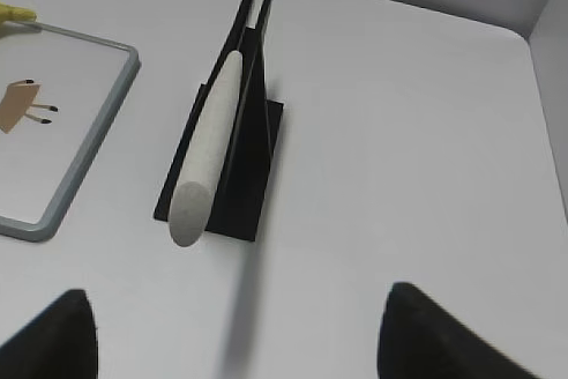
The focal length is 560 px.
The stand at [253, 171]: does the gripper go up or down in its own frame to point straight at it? down
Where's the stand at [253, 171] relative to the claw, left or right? right
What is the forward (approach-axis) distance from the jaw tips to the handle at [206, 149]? roughly 15.3 centimetres
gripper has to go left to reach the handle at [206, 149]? yes
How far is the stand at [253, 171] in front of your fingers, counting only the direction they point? roughly 33.0 centimetres
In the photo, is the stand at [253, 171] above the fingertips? yes
